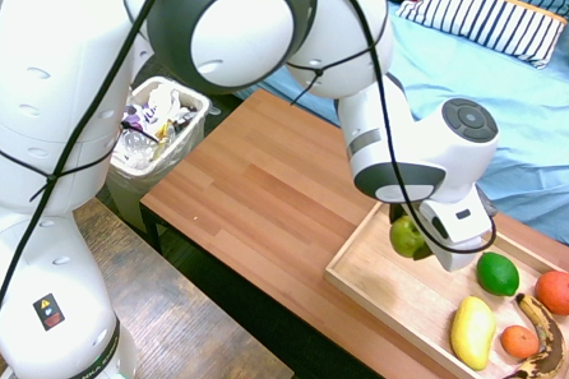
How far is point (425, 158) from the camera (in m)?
0.61
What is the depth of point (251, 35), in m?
0.32
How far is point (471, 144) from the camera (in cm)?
58.9
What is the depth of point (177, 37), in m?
0.32
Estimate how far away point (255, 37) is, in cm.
31.8
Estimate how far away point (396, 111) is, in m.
0.66
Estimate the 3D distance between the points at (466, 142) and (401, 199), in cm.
11.0
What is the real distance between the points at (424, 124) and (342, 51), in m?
0.24
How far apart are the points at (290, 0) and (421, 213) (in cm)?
56.2
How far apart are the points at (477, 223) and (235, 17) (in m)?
0.54
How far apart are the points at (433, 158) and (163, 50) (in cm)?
41.2
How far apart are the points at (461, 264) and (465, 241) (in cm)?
5.4
